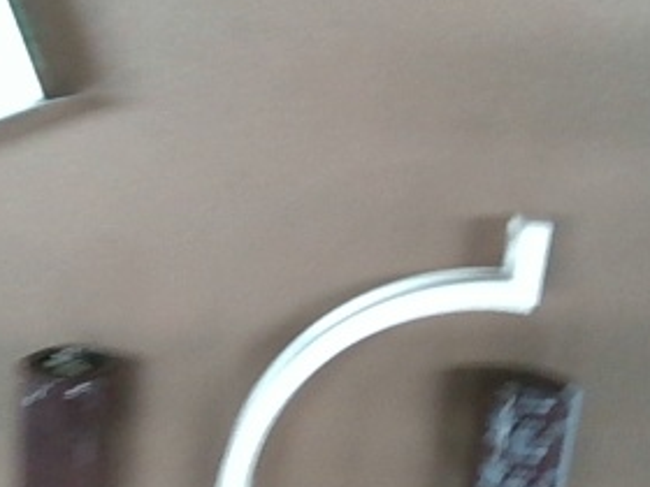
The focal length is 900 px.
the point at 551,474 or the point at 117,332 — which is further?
the point at 117,332

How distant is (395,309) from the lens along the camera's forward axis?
26.5 cm

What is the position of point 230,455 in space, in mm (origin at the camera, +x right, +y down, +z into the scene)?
(-29, 66, 277)

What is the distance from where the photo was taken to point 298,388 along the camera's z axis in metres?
0.297

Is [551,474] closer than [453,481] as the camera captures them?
Yes

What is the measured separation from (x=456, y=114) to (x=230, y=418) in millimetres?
124

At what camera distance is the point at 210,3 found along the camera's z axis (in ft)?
0.889

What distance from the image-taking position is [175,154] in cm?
28.2

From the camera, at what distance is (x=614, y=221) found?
28.2 centimetres

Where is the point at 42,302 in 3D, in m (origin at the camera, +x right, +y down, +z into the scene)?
(-0.093, 0.020, 0.294)

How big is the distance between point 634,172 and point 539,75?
4.2 cm

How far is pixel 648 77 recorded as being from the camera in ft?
0.894

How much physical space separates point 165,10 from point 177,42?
0.40 inches

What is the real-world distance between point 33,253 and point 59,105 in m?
0.049

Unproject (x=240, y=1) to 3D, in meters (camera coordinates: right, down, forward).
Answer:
(-0.026, -0.073, 0.271)

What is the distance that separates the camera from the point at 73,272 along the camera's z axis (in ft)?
0.955

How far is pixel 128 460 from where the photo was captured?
0.305m

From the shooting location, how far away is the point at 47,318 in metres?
0.295

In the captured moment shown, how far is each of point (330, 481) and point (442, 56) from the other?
144 millimetres

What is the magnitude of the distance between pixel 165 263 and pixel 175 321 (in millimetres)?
20
